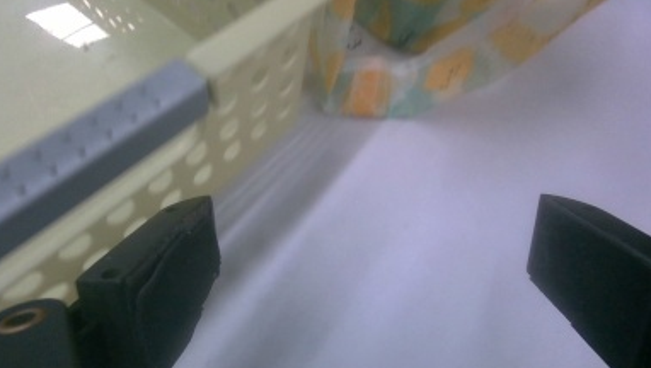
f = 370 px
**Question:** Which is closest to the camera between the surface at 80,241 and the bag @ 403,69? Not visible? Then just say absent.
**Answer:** The surface at 80,241 is the nearer one.

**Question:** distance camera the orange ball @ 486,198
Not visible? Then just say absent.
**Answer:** absent

